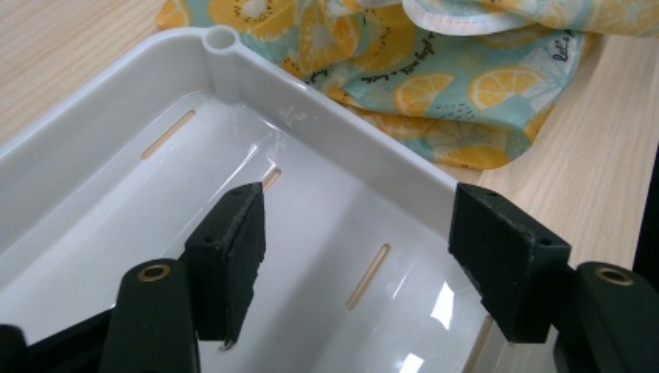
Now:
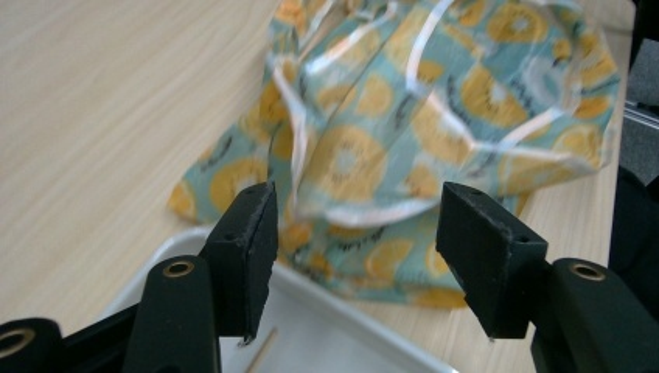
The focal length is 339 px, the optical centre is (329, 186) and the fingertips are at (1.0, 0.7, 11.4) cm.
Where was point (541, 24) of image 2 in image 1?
out of view
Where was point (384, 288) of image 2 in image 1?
[409, 137]
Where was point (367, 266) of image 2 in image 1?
[397, 96]
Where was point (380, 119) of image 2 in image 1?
out of view
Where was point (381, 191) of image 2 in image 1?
out of view
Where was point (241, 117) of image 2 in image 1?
out of view
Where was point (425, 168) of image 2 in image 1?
out of view
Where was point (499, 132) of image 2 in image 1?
out of view
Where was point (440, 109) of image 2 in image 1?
out of view
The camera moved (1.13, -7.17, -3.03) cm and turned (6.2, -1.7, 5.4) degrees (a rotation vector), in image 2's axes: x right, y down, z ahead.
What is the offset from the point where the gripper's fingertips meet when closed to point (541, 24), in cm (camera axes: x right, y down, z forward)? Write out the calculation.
In image 1: out of view, so can't triangulate
Depth ≈ 25.6 cm
Right of the camera ≈ 16.2 cm
Down from the camera ≈ -12.5 cm
Offset = (right, down, depth) - fingertips = (16.2, -12.5, 25.6) - (1.0, 0.7, 11.4) = (15.2, -13.2, 14.2) cm
Would closing now pinch that exact spot? no
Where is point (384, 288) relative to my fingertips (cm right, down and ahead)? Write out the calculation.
In image 1: (409, 137)
Lens distortion: small
Without the rotation = (409, 137) rotated by (-6.2, 1.7, -5.4) degrees = (416, 166)
Disparity in y = 166 - 288 = -122 px
Pixels from centre = 166 - 186 = -20 px
Depth = (focal length × move down - pixels from centre × move ahead) / disparity = (339 × (-7.17) - (-20) × (-3.03)) / (-122) = (-2430.63 - 60.6) / (-122) = -2491.23 / (-122) = 20.4 cm
Right of the camera = (x - centre x) × depth / focal length = (384 - 329) × 20.4 / 339 = 3.3 cm
Down from the camera = (y - centre y) × depth / focal length = (288 - 186) × 20.4 / 339 = 6.1 cm
Offset = (right, down, depth) - fingertips = (3.3, 6.1, 20.4) - (1.0, 0.7, 11.4) = (2.3, 5.4, 9.0) cm
Would closing now pinch that exact spot? no
